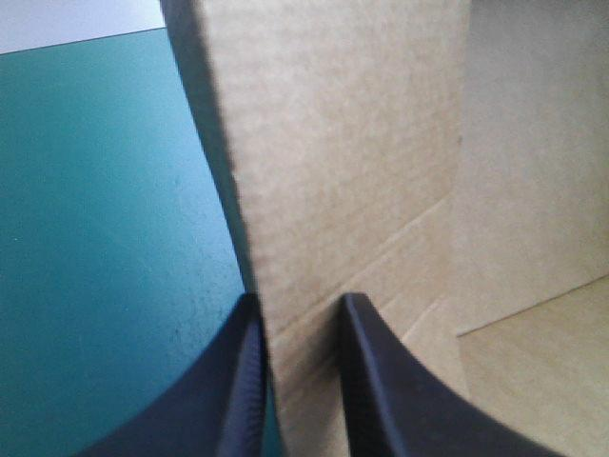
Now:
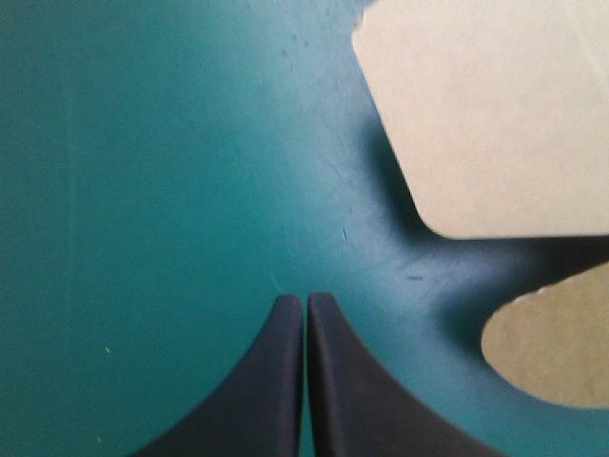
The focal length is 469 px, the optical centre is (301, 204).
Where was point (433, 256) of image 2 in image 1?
out of view
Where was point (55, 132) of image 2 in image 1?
out of view
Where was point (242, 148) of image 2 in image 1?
out of view
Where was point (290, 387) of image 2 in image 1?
on the gripper
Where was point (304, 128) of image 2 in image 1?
out of view
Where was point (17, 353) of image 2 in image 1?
out of view
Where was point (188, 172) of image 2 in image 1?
out of view
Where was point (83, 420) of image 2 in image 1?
out of view
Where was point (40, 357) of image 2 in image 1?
out of view
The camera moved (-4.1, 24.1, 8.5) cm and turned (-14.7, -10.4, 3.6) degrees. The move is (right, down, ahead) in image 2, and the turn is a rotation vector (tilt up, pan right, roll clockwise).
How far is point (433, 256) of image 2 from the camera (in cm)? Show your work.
In image 1: out of view, so can't triangulate
Depth ≈ 28.9 cm
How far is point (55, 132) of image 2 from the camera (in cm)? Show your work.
In image 1: out of view, so can't triangulate
Depth ≈ 33.1 cm
